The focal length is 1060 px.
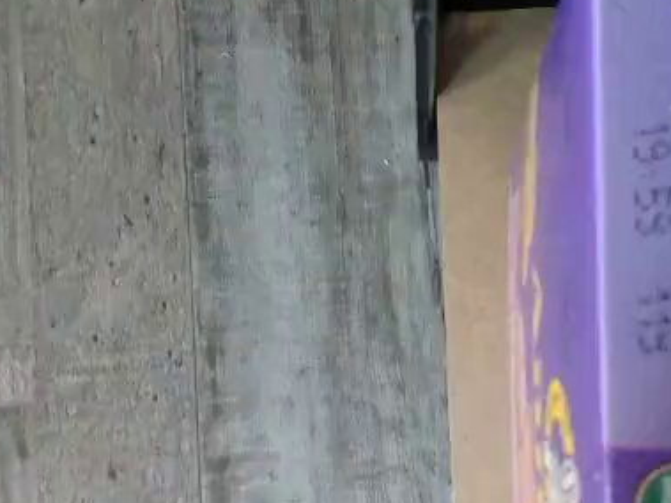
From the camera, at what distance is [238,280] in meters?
0.39

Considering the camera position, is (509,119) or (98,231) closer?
(509,119)

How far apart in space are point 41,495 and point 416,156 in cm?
18.0

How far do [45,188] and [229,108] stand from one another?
7.2 cm

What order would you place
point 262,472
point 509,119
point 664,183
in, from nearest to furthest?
point 664,183, point 509,119, point 262,472

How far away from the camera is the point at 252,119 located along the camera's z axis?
393 mm

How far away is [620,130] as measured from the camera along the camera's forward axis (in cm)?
11.1

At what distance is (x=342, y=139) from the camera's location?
0.39 metres

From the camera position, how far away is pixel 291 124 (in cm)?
39.2

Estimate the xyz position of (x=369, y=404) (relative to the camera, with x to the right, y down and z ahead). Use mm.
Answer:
(12, 55, 382)

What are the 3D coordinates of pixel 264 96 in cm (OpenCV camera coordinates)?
(-2.6, -5.6, 39.4)

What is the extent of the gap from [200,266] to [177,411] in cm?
5.3

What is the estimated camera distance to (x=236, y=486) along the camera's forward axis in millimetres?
383

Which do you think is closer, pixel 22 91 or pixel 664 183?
pixel 664 183

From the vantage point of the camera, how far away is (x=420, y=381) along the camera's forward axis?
15.04 inches

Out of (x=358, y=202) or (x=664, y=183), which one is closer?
(x=664, y=183)

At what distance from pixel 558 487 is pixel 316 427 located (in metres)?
0.25

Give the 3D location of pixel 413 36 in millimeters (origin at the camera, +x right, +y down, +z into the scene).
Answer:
(29, -79, 393)

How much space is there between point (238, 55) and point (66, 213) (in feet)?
0.28

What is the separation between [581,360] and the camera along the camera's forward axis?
120 millimetres

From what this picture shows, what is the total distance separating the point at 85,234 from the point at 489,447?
0.562 ft

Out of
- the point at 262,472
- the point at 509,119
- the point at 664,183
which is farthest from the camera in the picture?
the point at 262,472

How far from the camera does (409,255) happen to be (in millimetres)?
386
